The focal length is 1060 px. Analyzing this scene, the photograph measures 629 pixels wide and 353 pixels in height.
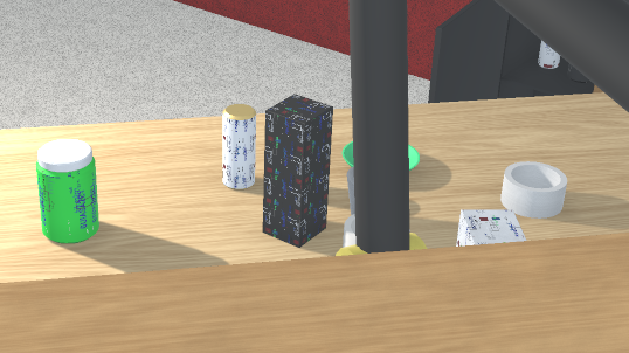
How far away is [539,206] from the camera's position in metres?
1.670

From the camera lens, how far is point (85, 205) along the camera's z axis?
5.019 ft

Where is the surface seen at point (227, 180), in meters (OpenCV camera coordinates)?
(-0.141, 0.007, 1.707)

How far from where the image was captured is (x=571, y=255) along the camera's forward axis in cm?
69.7

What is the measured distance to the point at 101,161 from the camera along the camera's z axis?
5.821 ft

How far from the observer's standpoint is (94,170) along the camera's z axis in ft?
5.011

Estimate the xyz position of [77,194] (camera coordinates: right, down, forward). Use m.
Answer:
(-0.343, 0.027, 1.512)

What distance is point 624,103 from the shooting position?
750 mm

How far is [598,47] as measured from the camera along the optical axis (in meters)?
0.761

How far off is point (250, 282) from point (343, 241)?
35.82 inches

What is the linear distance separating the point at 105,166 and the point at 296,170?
0.408 meters

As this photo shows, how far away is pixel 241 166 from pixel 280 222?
6.09 inches

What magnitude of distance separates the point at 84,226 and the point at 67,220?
30 millimetres

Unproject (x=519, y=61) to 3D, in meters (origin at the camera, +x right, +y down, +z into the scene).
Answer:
(0.539, -0.304, 2.836)

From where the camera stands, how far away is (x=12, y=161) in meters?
1.761

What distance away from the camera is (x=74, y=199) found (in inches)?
59.55
